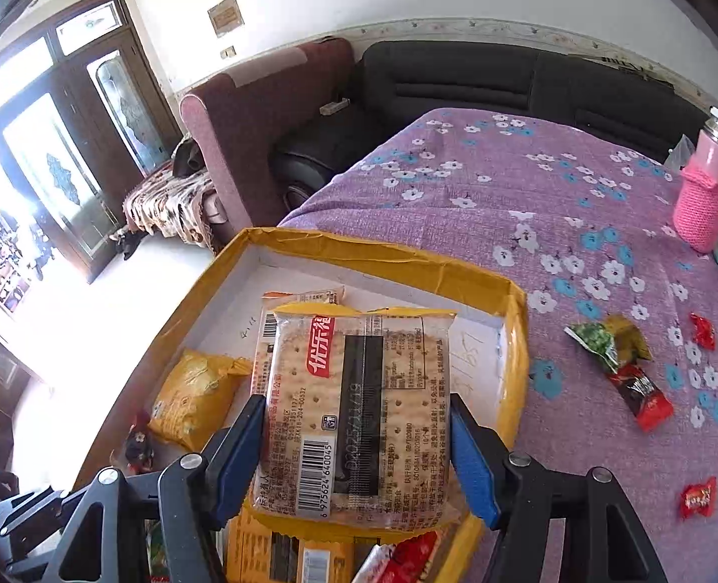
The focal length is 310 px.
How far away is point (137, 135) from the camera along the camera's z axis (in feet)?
6.948

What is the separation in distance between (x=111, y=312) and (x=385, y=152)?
84.86 inches

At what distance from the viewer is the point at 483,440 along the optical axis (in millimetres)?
82

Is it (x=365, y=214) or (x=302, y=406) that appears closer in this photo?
(x=302, y=406)

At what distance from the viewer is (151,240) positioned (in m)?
2.092

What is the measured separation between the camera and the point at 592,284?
0.209m

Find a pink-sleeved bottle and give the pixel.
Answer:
(708, 195)

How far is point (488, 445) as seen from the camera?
0.079 m

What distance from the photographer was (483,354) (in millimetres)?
191

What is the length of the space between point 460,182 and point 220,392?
0.321 metres

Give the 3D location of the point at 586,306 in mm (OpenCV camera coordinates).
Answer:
(183, 7, 200)

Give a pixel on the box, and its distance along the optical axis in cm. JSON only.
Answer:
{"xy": [371, 247], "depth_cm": 21.8}

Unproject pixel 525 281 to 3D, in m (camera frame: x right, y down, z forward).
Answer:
(0.136, -0.011, 0.226)

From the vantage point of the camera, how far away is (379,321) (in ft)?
0.399

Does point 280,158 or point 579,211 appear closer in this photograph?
point 579,211

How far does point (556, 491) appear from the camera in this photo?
2.29 inches

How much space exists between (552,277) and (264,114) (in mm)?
1257

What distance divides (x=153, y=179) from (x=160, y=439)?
2525 mm

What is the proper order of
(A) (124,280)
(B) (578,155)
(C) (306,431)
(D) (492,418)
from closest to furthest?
1. (C) (306,431)
2. (D) (492,418)
3. (B) (578,155)
4. (A) (124,280)
